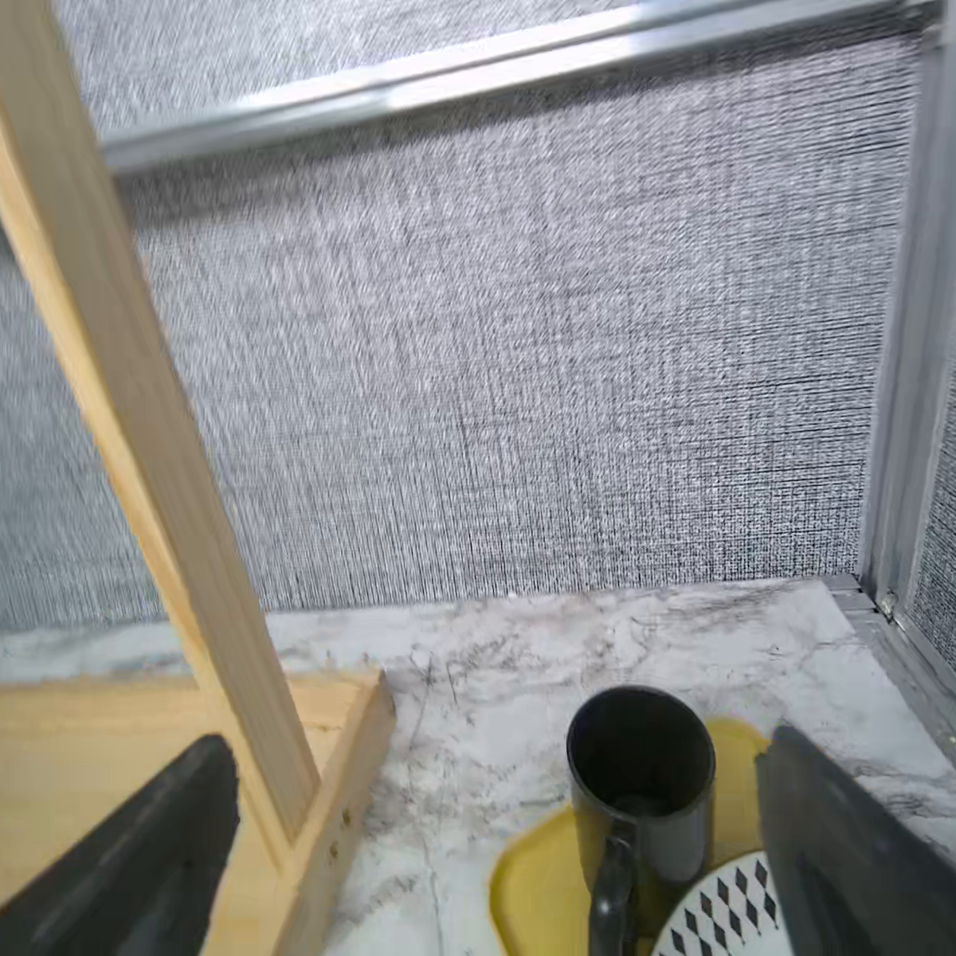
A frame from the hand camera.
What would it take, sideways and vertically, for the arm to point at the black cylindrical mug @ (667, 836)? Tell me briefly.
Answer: 8.4 centimetres to the right and 18.4 centimetres down.
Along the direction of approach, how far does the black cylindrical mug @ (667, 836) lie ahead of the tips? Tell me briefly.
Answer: 9.9 centimetres forward.
